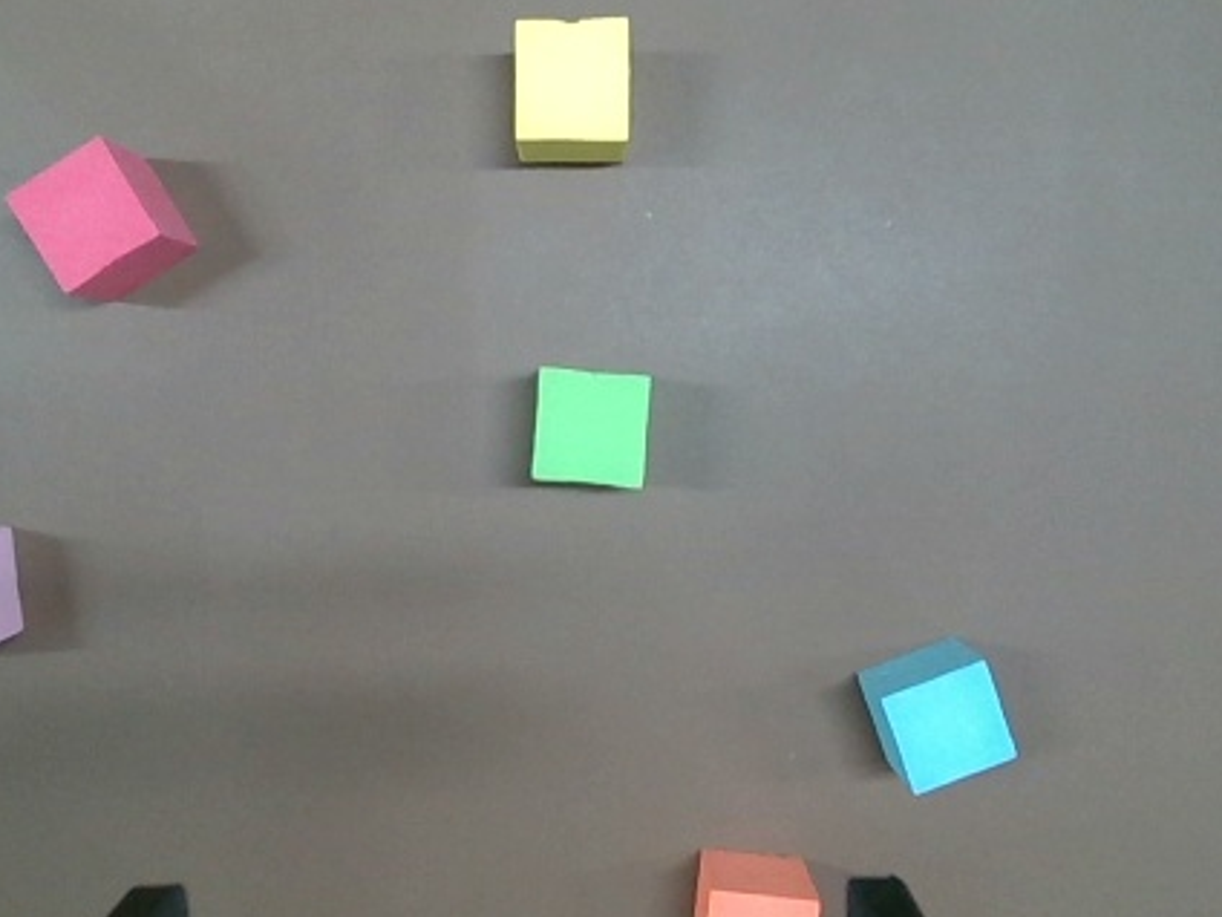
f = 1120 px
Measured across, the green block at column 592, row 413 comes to 5.8 cm.
